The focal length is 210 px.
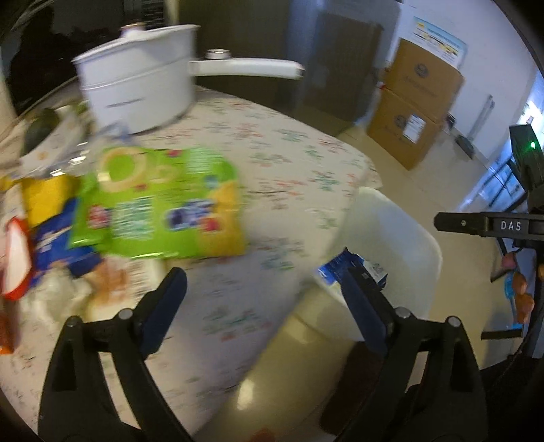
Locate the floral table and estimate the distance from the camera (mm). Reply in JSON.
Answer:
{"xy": [289, 150], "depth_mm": 307}

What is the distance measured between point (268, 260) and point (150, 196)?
134mm

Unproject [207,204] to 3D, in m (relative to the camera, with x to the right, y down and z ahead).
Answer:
(-0.055, -0.010, 0.201)

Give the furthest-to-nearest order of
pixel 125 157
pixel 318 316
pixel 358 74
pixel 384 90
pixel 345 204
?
pixel 384 90
pixel 358 74
pixel 318 316
pixel 345 204
pixel 125 157

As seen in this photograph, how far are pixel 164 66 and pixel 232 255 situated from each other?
11.49 inches

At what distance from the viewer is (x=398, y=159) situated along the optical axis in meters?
0.89

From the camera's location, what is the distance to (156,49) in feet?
0.65

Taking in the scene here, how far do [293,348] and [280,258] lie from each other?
0.33 m

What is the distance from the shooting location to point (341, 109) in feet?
2.34

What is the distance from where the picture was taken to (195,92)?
16.48 inches

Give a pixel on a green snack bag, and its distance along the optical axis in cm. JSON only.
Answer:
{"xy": [153, 204], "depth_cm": 18.4}

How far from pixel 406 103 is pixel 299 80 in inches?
27.21

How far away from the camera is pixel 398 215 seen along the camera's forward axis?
1.104 ft

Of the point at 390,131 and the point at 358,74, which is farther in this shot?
the point at 390,131

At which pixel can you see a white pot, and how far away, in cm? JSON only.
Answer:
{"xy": [139, 92], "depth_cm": 23.7}

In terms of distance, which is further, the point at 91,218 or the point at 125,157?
the point at 125,157

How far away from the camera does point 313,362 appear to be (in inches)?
15.09

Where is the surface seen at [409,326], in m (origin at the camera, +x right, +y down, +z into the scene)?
(0.055, 0.042, 0.056)

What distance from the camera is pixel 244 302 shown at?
173mm

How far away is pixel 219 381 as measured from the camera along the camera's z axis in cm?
12.9
